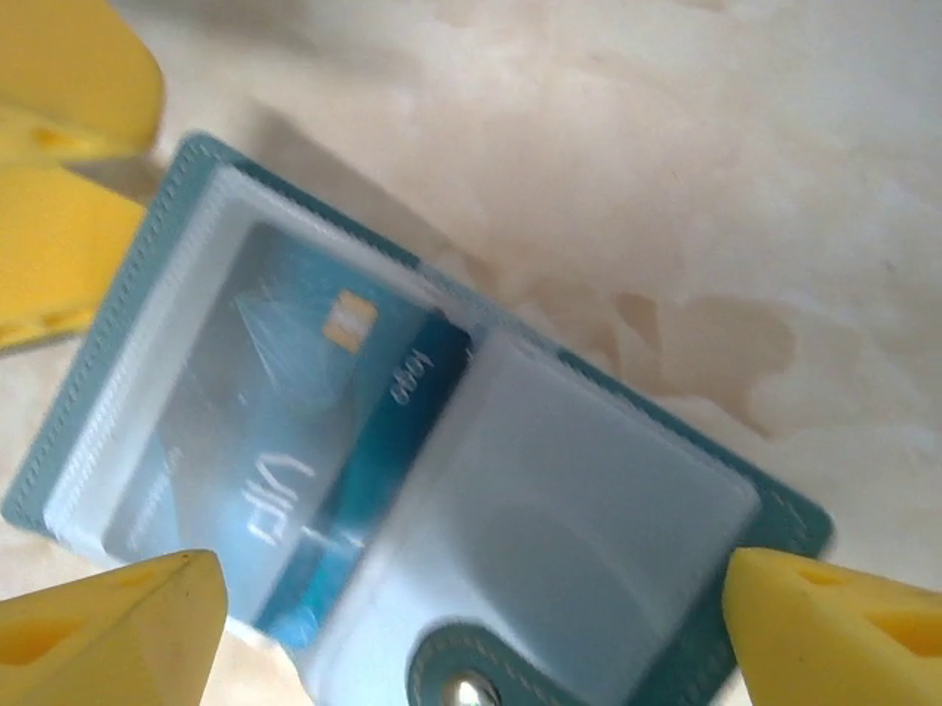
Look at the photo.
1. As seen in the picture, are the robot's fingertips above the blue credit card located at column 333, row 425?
no
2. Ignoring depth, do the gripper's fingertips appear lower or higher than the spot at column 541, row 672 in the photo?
higher
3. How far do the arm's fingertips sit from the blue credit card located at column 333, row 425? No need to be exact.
5 centimetres
